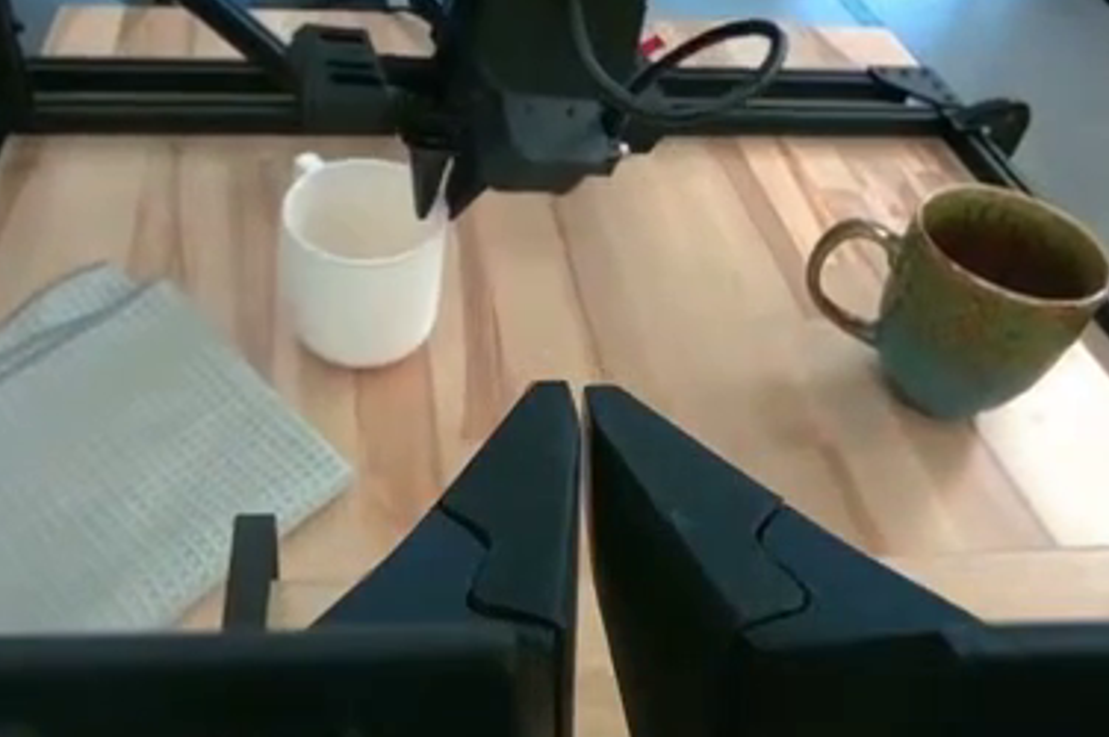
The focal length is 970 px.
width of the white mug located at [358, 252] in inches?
about 3.4 inches
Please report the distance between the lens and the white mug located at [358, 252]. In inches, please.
about 21.3 inches
